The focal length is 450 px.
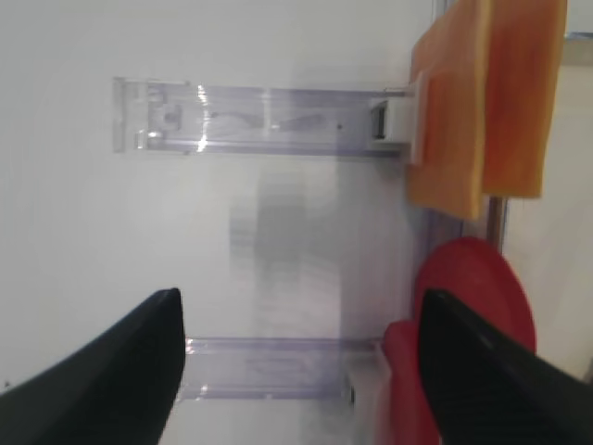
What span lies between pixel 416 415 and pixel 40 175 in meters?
0.232

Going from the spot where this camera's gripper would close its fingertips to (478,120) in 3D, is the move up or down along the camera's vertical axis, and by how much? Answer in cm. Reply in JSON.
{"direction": "up", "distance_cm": 5.9}

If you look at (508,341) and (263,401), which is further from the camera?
(263,401)

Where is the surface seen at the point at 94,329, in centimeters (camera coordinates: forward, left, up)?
(26.7, 11.8, -7.5)

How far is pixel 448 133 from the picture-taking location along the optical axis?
201mm

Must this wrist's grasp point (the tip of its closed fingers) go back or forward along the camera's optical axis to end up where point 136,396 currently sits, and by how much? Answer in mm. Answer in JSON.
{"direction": "back", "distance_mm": 31}

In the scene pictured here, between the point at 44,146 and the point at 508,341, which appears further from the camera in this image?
the point at 44,146

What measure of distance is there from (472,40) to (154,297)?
15.0 centimetres

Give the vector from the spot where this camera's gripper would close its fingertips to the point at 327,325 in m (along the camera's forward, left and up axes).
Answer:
(0.145, -0.017, -0.045)

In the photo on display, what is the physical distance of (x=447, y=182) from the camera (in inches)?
8.04

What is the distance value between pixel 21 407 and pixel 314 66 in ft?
0.728

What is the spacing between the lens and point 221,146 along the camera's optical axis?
259mm

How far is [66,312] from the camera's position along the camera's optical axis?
0.864ft

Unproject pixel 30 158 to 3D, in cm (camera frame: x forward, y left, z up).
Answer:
(25.7, 15.0, 2.4)

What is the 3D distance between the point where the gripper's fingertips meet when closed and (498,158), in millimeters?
108

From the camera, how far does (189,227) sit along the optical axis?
261 millimetres

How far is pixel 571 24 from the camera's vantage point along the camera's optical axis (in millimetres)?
249

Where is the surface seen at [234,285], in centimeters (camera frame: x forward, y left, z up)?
(26.4, 3.6, -4.8)

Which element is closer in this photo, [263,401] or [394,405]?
[394,405]

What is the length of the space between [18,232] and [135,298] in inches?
2.95

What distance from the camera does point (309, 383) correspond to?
0.269m

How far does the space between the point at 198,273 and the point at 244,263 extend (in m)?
0.027

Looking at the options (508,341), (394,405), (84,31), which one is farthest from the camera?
(84,31)

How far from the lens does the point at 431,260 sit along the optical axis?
253 millimetres

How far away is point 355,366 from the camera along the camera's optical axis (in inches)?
10.04

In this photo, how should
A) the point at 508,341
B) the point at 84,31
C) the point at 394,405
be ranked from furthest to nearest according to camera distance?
1. the point at 84,31
2. the point at 394,405
3. the point at 508,341

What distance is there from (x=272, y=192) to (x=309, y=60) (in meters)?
0.077
